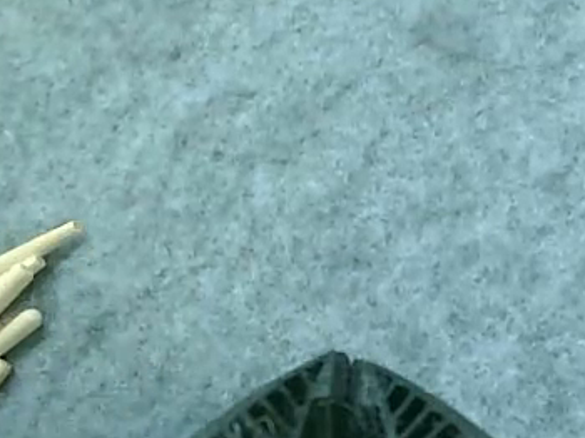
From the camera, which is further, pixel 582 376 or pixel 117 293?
pixel 117 293

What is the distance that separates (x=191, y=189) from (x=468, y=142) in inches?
2.89

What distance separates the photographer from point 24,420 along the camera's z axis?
0.639 ft

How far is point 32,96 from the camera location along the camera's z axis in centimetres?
23.6

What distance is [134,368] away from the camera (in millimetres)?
189

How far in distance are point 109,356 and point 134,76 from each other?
0.081 meters

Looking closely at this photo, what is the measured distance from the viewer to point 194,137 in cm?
20.9

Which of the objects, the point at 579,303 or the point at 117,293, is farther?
the point at 117,293

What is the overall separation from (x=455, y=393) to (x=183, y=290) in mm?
73

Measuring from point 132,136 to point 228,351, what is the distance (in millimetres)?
71

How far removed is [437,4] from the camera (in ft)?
0.647

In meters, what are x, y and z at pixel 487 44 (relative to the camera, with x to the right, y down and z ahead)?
(0.049, -0.044, 0.187)

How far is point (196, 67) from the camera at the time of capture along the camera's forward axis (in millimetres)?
218

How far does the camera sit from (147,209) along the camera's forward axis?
0.674 feet

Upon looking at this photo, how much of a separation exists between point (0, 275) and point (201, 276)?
0.055 meters

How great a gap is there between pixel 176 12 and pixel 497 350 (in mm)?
137

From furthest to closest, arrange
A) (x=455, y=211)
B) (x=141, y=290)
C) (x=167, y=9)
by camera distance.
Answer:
(x=167, y=9) > (x=141, y=290) > (x=455, y=211)

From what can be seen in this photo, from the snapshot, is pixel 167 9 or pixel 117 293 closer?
pixel 117 293

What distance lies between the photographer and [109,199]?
211 millimetres

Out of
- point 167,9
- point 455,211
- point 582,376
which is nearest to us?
point 582,376

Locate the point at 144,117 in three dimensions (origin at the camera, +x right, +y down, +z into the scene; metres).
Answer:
(-0.040, -0.028, 0.218)

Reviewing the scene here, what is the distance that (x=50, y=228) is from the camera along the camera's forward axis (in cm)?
21.5

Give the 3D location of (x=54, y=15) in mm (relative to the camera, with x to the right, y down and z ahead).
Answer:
(-72, -62, 246)
